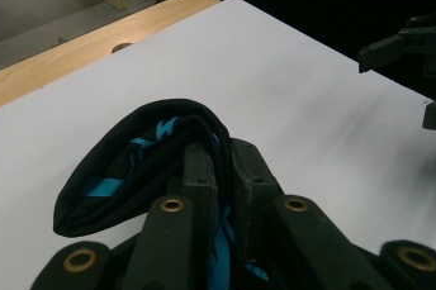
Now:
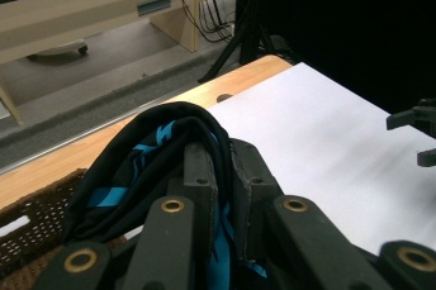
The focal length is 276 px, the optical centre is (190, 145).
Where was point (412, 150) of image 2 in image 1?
[383, 106]
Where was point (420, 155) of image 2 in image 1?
[428, 110]
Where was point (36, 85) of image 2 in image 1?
out of view
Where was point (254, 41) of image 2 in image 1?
out of view
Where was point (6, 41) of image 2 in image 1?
out of view
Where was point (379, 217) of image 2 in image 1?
[351, 211]
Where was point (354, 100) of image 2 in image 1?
[304, 42]
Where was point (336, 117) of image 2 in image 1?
[282, 64]
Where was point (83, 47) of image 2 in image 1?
out of view
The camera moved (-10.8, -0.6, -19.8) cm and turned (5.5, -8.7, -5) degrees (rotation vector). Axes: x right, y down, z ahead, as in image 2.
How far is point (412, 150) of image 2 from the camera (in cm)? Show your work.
In image 1: (383, 106)
Lens distortion: small
Without the rotation = (383, 106) rotated by (-5.5, 8.7, 5) degrees = (454, 150)
Parallax in x = 454 − 412 = 42 px
Pixels from centre = 454 − 190 = 264 px
Depth = (focal length × move right − pixels from centre × move ahead) / parallax = (276 × (-10.8) − 264 × (-19.8)) / 42 = (-2980.8 − (-5227.2)) / 42 = 2246.4 / 42 = 53.5 cm
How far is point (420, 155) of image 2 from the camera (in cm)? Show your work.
In image 1: (428, 110)
Lens distortion: small
Without the rotation = (428, 110) rotated by (-5.5, 8.7, 5) degrees = (513, 159)
Parallax in x = 513 − 420 = 93 px
Pixels from centre = 513 − 190 = 323 px
Depth = (focal length × move right − pixels from centre × move ahead) / parallax = (276 × (-10.8) − 323 × (-19.8)) / 93 = (-2980.8 − (-6395.4)) / 93 = 3414.6 / 93 = 36.7 cm
